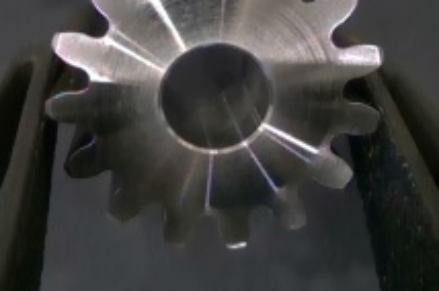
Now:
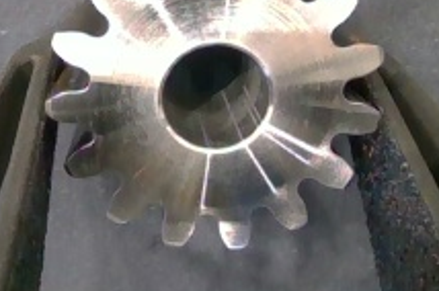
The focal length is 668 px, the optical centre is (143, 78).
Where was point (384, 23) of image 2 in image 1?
hidden
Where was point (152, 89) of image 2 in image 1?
moved
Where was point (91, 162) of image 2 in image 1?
on the gripper
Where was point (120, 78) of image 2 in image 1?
moved
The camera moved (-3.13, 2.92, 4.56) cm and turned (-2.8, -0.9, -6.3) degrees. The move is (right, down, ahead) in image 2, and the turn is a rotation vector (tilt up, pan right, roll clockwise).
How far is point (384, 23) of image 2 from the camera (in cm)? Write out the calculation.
In image 1: hidden, so can't triangulate
Depth ~ 14.0 cm
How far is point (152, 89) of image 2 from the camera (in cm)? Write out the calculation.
In image 1: it moved, so can't triangulate
Depth ~ 10.4 cm
